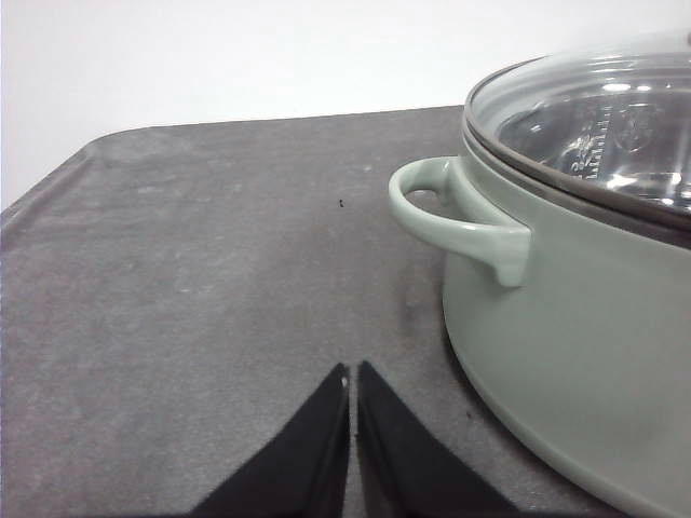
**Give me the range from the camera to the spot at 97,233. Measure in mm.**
460

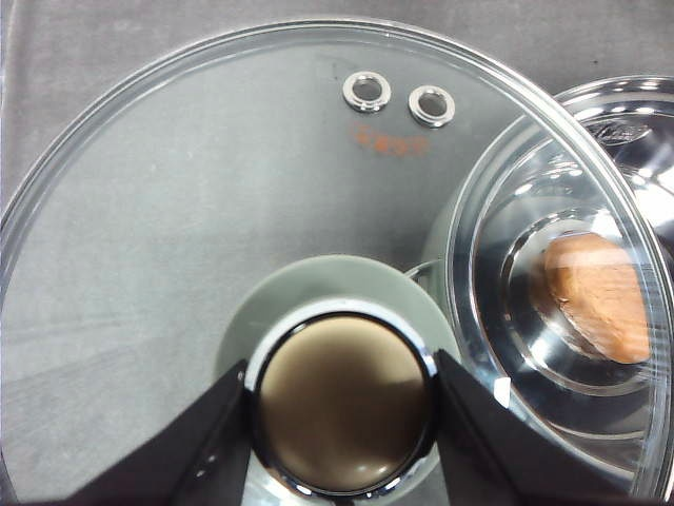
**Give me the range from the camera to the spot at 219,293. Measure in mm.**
418

